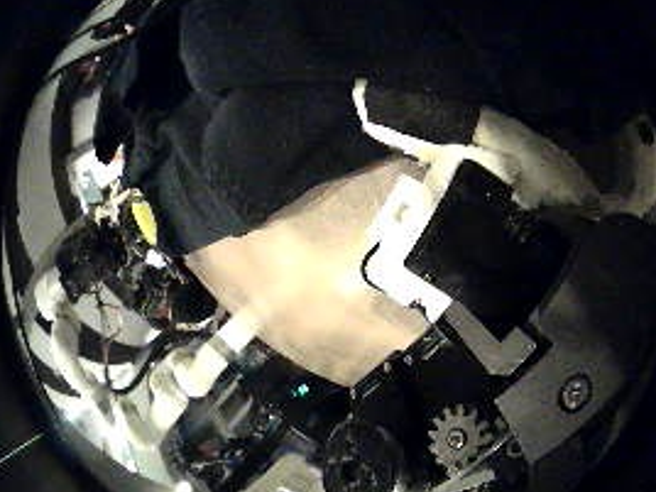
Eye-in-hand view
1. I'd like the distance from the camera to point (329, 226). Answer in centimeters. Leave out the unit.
10.6
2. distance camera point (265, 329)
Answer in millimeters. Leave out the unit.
326
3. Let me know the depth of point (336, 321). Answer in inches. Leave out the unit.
6.4
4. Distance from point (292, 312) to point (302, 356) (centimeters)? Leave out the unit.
15.7
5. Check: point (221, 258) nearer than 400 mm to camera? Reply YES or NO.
YES
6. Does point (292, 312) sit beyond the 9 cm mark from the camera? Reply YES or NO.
YES
